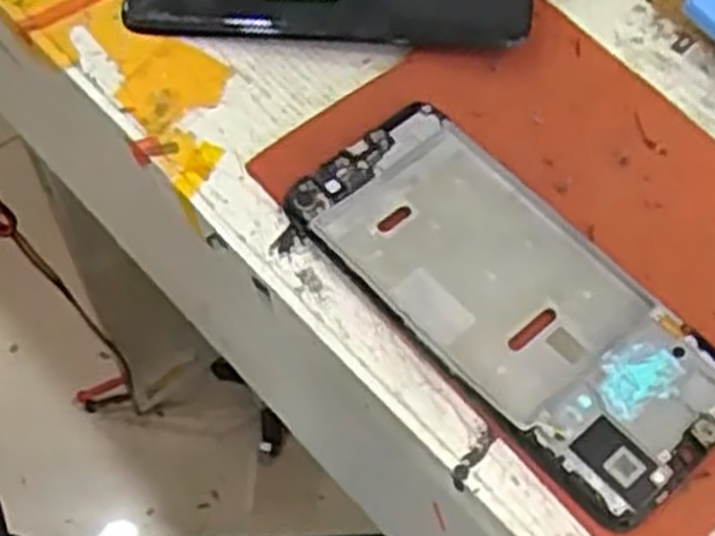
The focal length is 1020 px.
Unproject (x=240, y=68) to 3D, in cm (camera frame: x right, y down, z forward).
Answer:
(-4.6, -7.9, 40.6)

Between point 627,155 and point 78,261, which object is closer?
point 627,155

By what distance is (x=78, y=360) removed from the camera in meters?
1.178

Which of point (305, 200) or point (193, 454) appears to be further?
point (193, 454)

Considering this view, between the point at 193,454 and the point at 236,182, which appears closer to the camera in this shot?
the point at 236,182

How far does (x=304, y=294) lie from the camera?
14.00 inches

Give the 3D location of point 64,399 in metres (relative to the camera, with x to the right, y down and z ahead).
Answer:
(-0.342, 0.153, 1.187)

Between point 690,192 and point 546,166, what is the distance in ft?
0.176

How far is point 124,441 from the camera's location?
1.179 metres

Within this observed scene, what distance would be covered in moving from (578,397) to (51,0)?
0.265m

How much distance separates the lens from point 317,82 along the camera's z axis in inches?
15.86

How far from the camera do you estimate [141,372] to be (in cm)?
103.6

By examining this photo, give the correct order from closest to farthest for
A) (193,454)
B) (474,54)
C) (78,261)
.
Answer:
(474,54) → (78,261) → (193,454)

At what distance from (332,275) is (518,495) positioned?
0.099 metres

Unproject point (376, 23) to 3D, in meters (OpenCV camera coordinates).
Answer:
(0.008, -0.096, 0.404)

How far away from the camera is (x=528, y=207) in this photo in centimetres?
36.8

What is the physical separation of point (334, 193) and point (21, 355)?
0.930 m

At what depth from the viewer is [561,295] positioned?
1.151 ft

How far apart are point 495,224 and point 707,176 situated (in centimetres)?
8.7

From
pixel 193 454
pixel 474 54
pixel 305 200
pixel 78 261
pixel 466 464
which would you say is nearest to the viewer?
pixel 466 464

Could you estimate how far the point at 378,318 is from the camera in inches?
13.81

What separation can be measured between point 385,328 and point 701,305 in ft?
0.361

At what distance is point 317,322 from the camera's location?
13.79 inches
